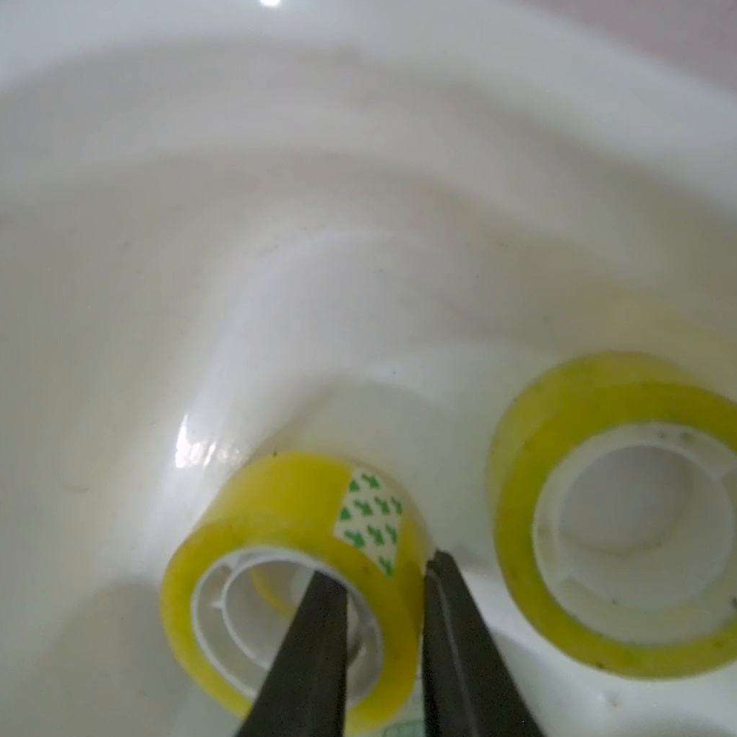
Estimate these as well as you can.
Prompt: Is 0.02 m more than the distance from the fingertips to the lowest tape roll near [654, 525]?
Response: no

